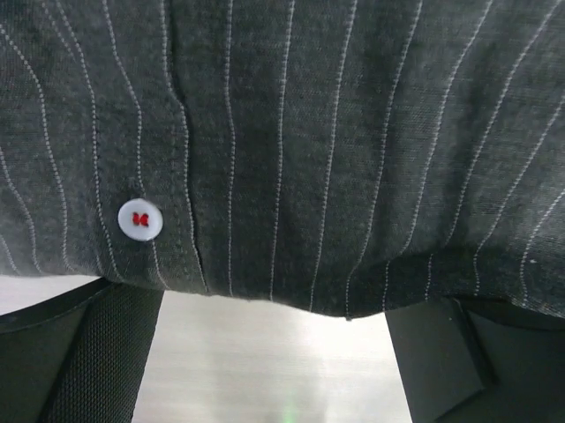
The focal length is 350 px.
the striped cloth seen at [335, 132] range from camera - 86 millimetres
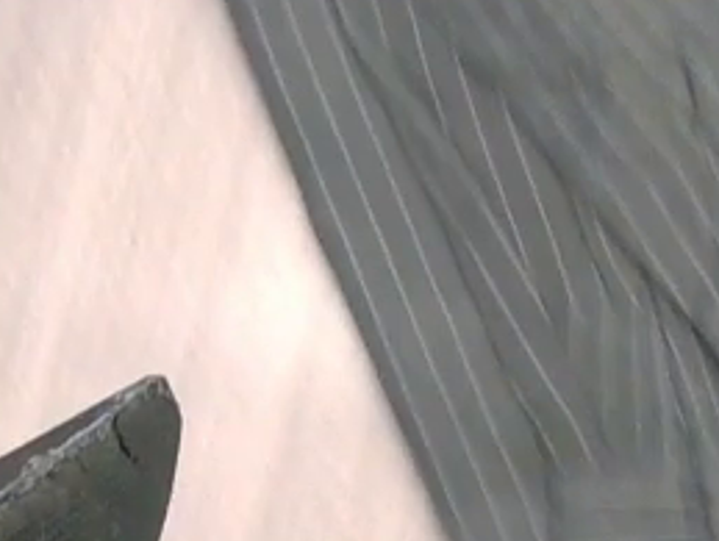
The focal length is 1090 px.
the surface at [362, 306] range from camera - 391 millimetres
